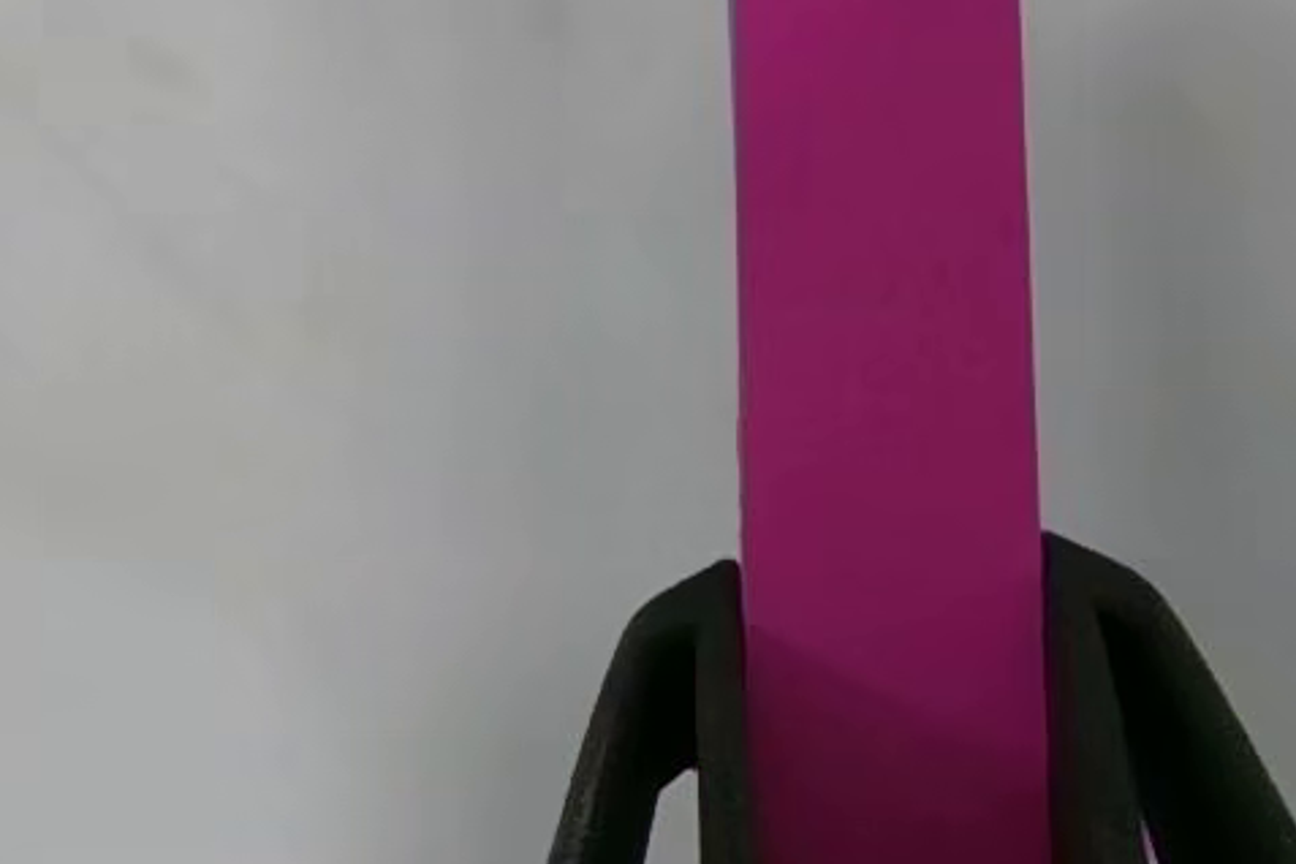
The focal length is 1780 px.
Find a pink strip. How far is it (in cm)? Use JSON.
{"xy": [892, 400], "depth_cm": 12.3}
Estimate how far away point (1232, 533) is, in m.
0.175
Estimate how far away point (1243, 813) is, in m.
0.107
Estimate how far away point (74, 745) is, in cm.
17.3
